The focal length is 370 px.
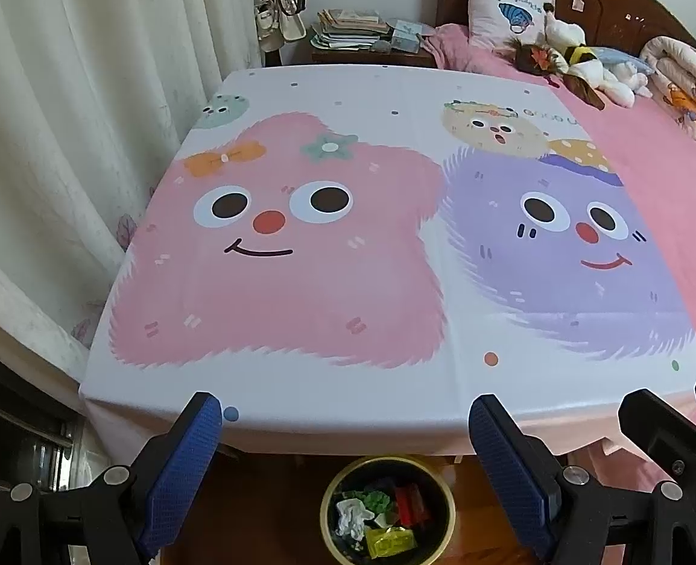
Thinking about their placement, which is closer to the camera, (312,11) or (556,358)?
(556,358)

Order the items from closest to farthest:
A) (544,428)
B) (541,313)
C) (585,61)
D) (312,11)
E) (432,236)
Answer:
(544,428) < (541,313) < (432,236) < (585,61) < (312,11)

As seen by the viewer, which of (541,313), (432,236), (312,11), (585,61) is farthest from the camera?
(312,11)

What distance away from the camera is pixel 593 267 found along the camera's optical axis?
0.353m

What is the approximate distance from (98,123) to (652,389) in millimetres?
716

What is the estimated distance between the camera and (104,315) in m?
0.323

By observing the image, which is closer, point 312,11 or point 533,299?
point 533,299

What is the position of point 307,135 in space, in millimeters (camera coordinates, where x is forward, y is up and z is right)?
(491, 206, -56)

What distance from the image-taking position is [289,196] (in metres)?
0.413

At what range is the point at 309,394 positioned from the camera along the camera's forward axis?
0.923ft

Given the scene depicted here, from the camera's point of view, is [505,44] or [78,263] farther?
[505,44]

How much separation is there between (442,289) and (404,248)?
2.29 inches

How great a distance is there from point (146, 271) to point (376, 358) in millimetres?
256

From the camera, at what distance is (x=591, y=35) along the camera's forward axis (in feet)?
3.875

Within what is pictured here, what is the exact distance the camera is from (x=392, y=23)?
1231mm

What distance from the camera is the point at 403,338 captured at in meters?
0.308

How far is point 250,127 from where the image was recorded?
1.681 ft

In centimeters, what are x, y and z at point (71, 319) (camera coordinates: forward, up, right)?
(37.1, -4.2, -34.6)

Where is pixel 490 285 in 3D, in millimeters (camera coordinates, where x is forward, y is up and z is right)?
(339, -2, 137)

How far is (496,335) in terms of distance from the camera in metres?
0.308

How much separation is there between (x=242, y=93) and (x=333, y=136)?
0.246 meters

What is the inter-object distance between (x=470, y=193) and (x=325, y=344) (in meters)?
0.252

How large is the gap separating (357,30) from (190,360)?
1352 millimetres
